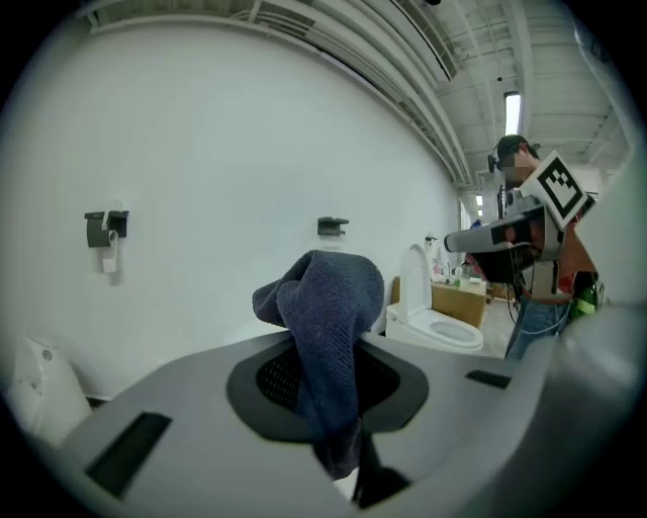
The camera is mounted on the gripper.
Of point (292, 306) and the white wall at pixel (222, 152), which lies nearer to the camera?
point (292, 306)

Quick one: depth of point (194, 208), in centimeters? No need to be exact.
Estimated at 52 centimeters.

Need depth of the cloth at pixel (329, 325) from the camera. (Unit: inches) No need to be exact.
Looks like 3 inches.

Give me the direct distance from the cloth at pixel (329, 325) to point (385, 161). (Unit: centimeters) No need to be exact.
Close to 159 centimeters.

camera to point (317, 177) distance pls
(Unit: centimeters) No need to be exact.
Roughly 85 centimeters from the viewpoint.

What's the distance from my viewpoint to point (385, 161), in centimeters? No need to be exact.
About 122 centimeters.

